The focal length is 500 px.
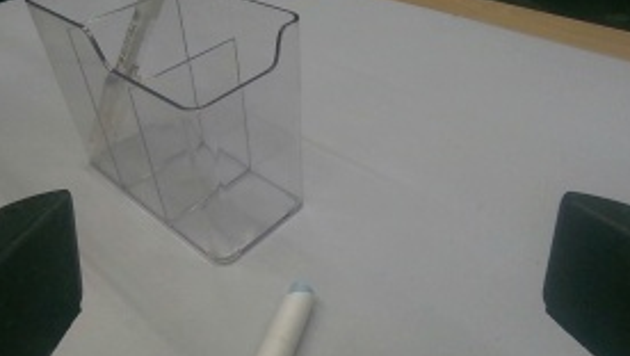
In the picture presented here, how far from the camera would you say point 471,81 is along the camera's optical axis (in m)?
0.358

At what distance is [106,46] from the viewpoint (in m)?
0.244

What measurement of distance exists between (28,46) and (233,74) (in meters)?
0.289

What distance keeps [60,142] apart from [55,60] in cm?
8.6

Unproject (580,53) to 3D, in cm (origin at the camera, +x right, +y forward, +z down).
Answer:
(19.2, 38.4, -9.1)

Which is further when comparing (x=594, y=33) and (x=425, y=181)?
(x=594, y=33)

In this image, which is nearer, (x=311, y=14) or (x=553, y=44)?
(x=553, y=44)

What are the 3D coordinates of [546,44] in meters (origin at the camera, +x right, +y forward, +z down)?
(0.173, 0.396, -0.101)

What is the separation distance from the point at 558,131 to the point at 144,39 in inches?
9.58

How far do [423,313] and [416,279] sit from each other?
1.7cm

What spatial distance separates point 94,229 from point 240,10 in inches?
5.21

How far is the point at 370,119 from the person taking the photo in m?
0.323

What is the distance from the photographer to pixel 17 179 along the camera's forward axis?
27.5 centimetres

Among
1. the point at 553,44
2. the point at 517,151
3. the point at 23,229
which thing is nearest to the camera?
the point at 23,229

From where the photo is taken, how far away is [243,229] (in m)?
0.228

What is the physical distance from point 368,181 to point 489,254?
72 millimetres

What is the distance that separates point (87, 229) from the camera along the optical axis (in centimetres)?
24.5

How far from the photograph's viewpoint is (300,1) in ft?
1.571

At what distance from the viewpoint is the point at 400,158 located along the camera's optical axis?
0.292 metres

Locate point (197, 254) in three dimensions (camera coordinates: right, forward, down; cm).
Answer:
(-5.7, 23.4, 3.7)

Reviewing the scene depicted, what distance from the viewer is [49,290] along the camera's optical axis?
6.4 cm

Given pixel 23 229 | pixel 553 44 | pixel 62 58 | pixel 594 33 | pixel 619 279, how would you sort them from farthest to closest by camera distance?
1. pixel 594 33
2. pixel 553 44
3. pixel 62 58
4. pixel 619 279
5. pixel 23 229

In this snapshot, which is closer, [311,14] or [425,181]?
[425,181]
